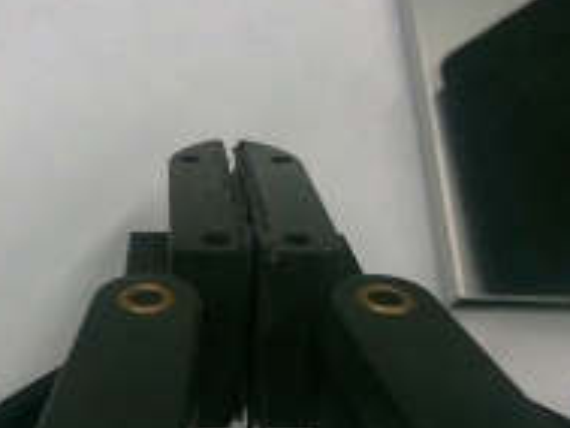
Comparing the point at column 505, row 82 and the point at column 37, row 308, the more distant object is the point at column 505, row 82.
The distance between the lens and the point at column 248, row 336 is 84mm.
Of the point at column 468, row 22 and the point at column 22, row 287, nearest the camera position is the point at column 22, row 287.
